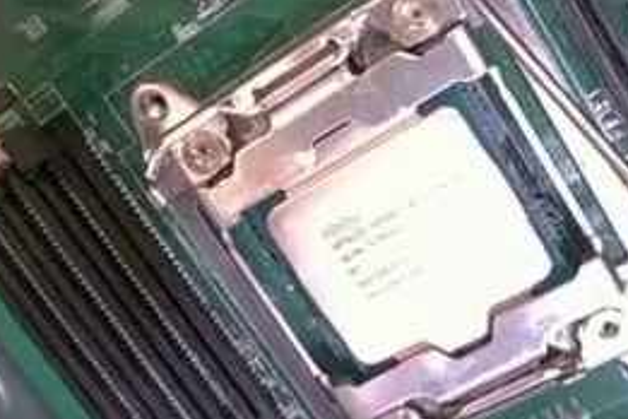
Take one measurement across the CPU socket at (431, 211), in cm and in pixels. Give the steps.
Actual span: about 7.3 cm
Edge pixels: (257, 332), (566, 118)
Span in the image = sqrt((566 - 257)^2 + (332 - 118)^2) = 376 px
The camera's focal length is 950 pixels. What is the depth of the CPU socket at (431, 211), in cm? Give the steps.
Distance from the camera = focal length * actual span / span in the image = 950 * 7.3 / 376 = 18.4 cm
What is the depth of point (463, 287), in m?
0.181
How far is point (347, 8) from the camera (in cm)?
17.2
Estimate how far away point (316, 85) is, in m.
0.174
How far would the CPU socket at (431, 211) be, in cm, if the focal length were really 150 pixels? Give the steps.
Distance from the camera = focal length * actual span / span in the image = 150 * 7.3 / 376 = 2.9 cm
